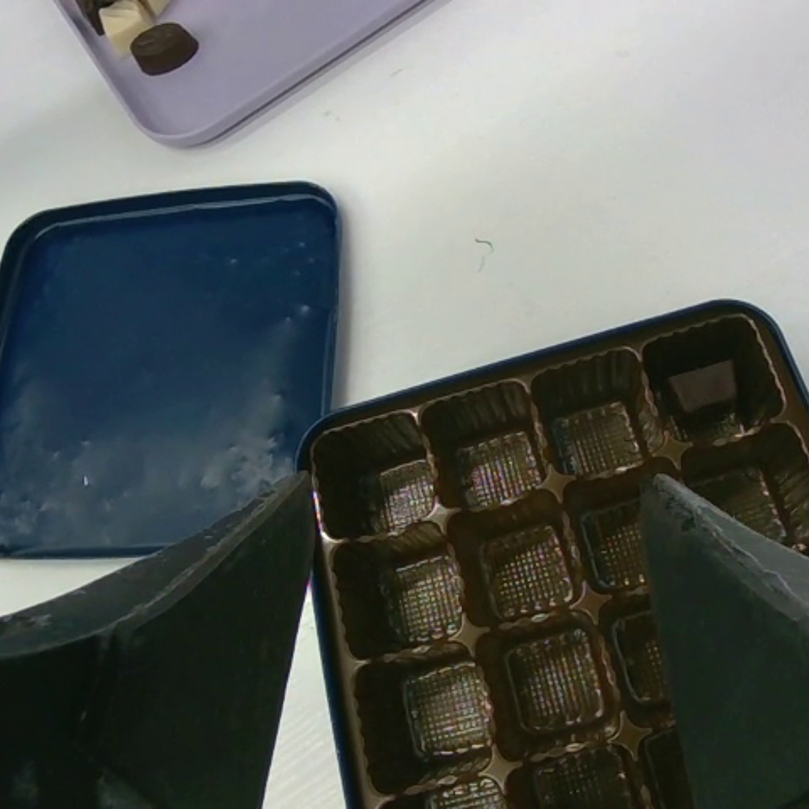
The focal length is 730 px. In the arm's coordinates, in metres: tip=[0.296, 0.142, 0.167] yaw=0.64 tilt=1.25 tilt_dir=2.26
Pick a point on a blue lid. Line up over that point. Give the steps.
Blue lid: pixel (150, 383)
Spot straight below the gripper: (521, 567)
Offset right in the image ~ -0.183 m
Offset up in the image ~ 0.096 m
Image right, in the arm's axes = (cos(yaw), sin(yaw)) = (cos(0.64), sin(0.64)) = (0.802, 0.597)
Image up, in the arm's axes = (-sin(yaw), cos(yaw)) = (-0.597, 0.802)
Move = offset right * image right + offset up * image up = -0.183 * (0.802, 0.597) + 0.096 * (-0.597, 0.802) = (-0.204, -0.032) m
Goal = tip + move = (0.296, 0.142) + (-0.204, -0.032) = (0.092, 0.110) m
Distance to move = sqrt((-0.204)**2 + (-0.032)**2) = 0.206 m
Lined up to begin with (within 0.02 m)? 0.206 >= 0.02, so no
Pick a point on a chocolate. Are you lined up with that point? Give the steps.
Chocolate: pixel (166, 46)
Spot straight below the gripper: (521, 567)
Offset right in the image ~ -0.200 m
Offset up in the image ~ 0.297 m
Image right, in the arm's axes = (cos(yaw), sin(yaw)) = (cos(0.64), sin(0.64)) = (0.802, 0.597)
Image up, in the arm's axes = (-sin(yaw), cos(yaw)) = (-0.597, 0.802)
Move = offset right * image right + offset up * image up = -0.200 * (0.802, 0.597) + 0.297 * (-0.597, 0.802) = (-0.338, 0.119) m
Goal = tip + move = (0.296, 0.142) + (-0.338, 0.119) = (-0.042, 0.261) m
Distance to move = sqrt((-0.338)**2 + 0.119**2) = 0.358 m
Lined up (within 0.02 m)? 0.358 >= 0.02, so no
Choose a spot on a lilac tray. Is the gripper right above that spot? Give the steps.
Lilac tray: pixel (268, 41)
Spot straight below the gripper: (521, 567)
Offset right in the image ~ -0.144 m
Offset up in the image ~ 0.305 m
Image right, in the arm's axes = (cos(yaw), sin(yaw)) = (cos(0.64), sin(0.64)) = (0.802, 0.597)
Image up, in the arm's axes = (-sin(yaw), cos(yaw)) = (-0.597, 0.802)
Move = offset right * image right + offset up * image up = -0.144 * (0.802, 0.597) + 0.305 * (-0.597, 0.802) = (-0.298, 0.159) m
Goal = tip + move = (0.296, 0.142) + (-0.298, 0.159) = (-0.002, 0.301) m
Distance to move = sqrt((-0.298)**2 + 0.159**2) = 0.338 m
Lined up (within 0.02 m)? 0.338 >= 0.02, so no
